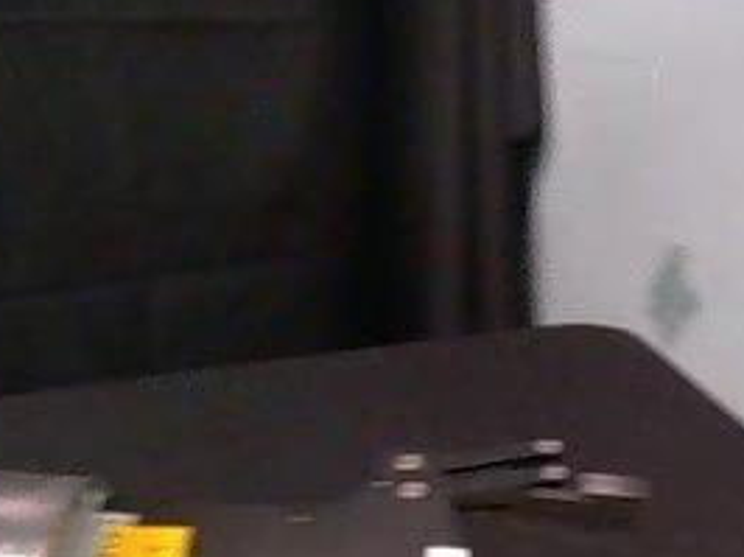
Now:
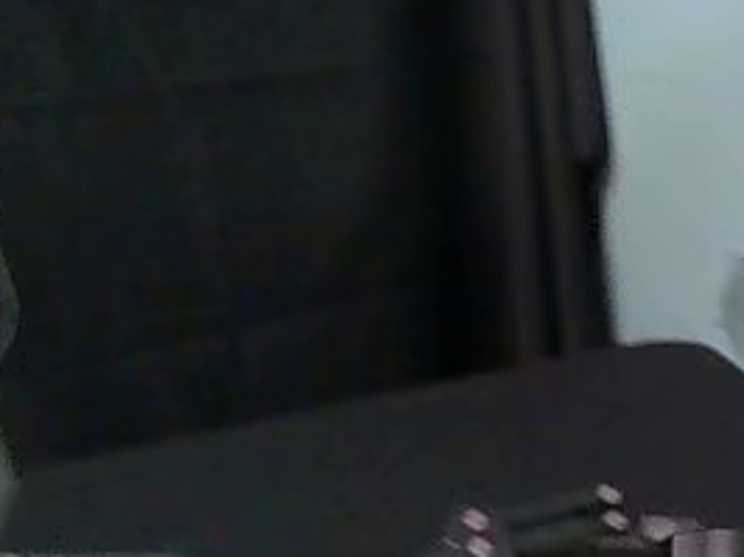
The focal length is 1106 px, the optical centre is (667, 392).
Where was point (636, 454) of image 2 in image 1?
[562, 428]
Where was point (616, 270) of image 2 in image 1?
[543, 252]
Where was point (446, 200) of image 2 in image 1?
[373, 166]
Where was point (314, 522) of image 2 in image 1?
[218, 479]
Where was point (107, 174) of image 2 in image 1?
[15, 103]
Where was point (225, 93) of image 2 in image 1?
[149, 31]
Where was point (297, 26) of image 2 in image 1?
out of view
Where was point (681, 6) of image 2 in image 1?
out of view
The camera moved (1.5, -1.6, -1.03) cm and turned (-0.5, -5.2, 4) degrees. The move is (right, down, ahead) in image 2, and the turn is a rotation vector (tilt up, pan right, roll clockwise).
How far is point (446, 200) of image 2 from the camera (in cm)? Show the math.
Same point in image 1: (373, 166)
Lens distortion: small
Corrected for the turn = (373, 166) rotated by (0.5, 5.2, -4) degrees = (463, 178)
Disparity in y = 178 − 200 = -22 px
Pixels from centre = 178 − 392 = -214 px
Depth = (focal length × move down − pixels from centre × move ahead) ÷ disparity = (1106 × (-1.6) − (-214) × (-1.03)) ÷ (-22) = (-1769.6 − 220.42) ÷ (-22) = -1990.02 ÷ (-22) = 90.5 cm
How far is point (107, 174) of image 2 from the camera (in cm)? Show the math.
Same point in image 1: (15, 103)
Lens distortion: too large to triangulate
Depth ≈ 74.4 cm
